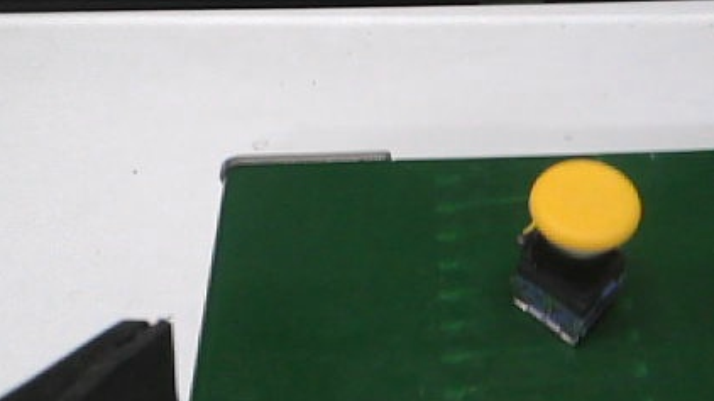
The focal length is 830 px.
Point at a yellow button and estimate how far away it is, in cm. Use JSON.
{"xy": [584, 202], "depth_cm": 30.0}
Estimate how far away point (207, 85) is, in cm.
50.9
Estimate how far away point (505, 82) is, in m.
0.513
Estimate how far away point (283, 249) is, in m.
0.364
